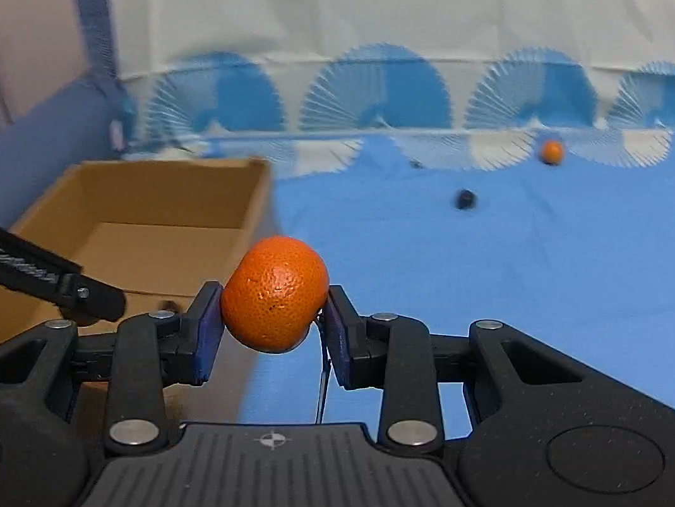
In the picture, would the orange near (277, 287) be moved right or left to get to the cardboard box near (158, 231)?
Left
Against the cardboard box near (158, 231), is the orange near (277, 287) farther from or nearer to the camera? Reply farther or closer.
Closer
